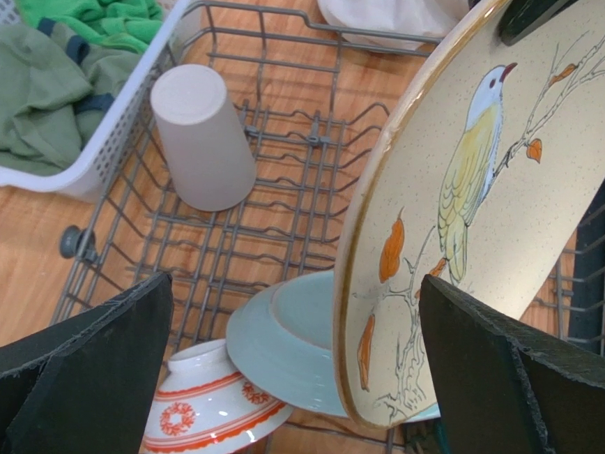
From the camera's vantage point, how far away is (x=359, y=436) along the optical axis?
0.379 metres

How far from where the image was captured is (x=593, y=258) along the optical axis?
0.444 meters

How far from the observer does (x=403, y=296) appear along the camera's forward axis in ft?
0.586

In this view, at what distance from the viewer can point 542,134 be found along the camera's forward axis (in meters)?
0.203

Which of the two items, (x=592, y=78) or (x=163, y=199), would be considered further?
(x=163, y=199)

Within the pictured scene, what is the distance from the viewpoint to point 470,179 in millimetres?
176

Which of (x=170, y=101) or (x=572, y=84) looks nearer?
(x=572, y=84)

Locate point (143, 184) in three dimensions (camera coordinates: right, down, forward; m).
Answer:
(-0.173, -0.046, 0.493)

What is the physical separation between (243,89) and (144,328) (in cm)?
46.8

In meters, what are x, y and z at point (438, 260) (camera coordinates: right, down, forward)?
(0.056, 0.014, 0.189)

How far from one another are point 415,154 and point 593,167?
0.147 metres

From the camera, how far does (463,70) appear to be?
13.4 centimetres

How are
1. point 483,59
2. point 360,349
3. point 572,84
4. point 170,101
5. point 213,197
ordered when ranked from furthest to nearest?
point 213,197
point 170,101
point 572,84
point 360,349
point 483,59

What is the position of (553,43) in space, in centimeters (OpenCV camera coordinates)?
(9.0, -6.6, 16.3)

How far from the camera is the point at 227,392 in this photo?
298mm

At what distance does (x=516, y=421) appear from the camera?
0.275 feet

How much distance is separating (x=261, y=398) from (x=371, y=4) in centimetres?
43.6

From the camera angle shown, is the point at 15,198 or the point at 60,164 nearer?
the point at 60,164

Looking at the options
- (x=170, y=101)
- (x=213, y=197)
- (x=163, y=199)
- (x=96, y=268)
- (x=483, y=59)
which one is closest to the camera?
(x=483, y=59)

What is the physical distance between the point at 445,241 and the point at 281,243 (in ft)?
0.940

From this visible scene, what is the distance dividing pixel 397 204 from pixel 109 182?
1.006 ft

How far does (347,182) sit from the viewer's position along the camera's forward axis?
48.8cm

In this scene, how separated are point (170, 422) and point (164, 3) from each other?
512 mm
